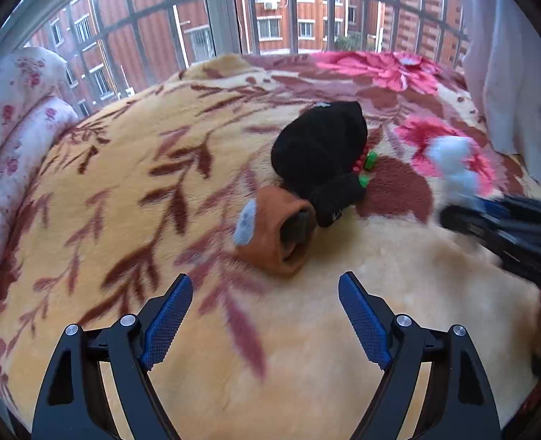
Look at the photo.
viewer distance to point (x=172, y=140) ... 9.4 inches
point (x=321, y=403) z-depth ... 3.3 inches
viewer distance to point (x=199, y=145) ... 9.0 inches
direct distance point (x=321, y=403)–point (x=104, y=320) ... 6.2 inches
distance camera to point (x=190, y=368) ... 4.0 inches
